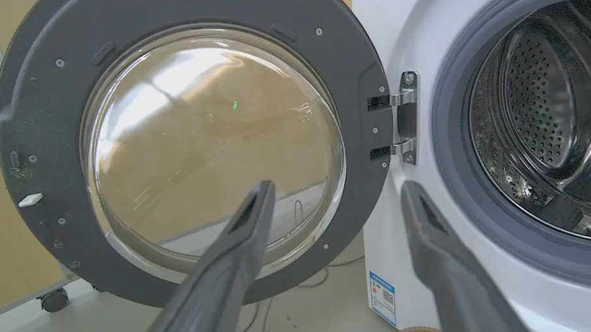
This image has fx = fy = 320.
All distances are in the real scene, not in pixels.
distance from the point at (45, 6) to the point at (215, 17)	160 mm.
depth order the point at (45, 6) vs the point at (308, 261) - farther	The point at (308, 261).
the point at (215, 17) camera distance	348 mm.
the point at (107, 74) depth value	347 mm.
d(the point at (308, 261), the point at (57, 244))	314 mm.
the point at (232, 143) distance to camera	382 mm.
